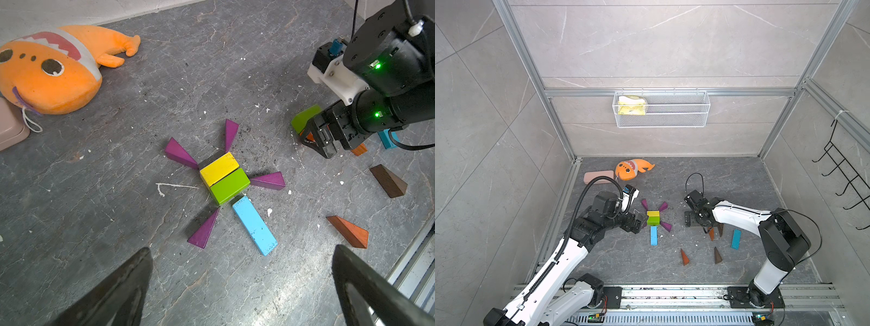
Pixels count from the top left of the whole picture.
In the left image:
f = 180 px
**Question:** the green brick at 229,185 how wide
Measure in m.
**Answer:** I'd put it at 0.031 meters.

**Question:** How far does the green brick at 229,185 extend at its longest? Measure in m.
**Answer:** Estimated 0.061 meters.

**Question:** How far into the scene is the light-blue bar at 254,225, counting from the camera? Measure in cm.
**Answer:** Close to 28.6 centimeters.

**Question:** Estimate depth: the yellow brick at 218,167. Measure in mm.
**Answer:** Around 295 millimeters.

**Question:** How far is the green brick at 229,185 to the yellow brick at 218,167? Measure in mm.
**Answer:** It's about 32 millimeters.

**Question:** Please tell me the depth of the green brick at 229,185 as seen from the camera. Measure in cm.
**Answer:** The green brick at 229,185 sits about 28.7 centimeters away.

